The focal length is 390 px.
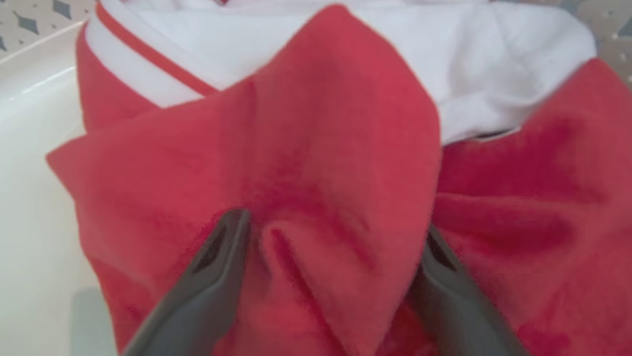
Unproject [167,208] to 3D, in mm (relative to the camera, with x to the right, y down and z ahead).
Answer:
(-42, 9, 112)

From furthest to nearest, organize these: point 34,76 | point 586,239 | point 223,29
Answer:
point 34,76, point 223,29, point 586,239

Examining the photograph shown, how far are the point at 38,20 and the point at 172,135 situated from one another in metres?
0.068

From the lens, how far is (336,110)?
0.084m

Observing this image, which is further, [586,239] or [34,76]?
[34,76]

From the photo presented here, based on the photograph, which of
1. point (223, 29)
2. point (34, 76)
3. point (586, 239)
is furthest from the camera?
point (34, 76)

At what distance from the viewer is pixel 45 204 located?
16.0cm

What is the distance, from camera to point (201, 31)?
0.384ft

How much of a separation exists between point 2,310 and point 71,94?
9.5cm

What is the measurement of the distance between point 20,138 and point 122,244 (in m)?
0.082

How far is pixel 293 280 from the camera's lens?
94mm

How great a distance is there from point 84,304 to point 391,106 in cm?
15.4

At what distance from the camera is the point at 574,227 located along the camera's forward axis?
81mm

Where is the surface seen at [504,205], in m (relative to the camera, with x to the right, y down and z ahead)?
(0.046, 0.007, 0.091)

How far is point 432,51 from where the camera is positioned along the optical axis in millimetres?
109

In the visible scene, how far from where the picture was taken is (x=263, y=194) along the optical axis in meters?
0.103

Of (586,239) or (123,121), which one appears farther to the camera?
(123,121)

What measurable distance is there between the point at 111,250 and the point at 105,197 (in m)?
0.016

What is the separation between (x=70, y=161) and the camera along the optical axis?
11.7 cm

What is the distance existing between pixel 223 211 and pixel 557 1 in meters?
0.112

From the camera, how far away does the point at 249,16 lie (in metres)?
0.117

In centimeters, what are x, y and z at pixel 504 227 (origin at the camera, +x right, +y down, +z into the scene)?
(4.7, 1.2, 9.1)

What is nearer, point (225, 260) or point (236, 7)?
point (225, 260)
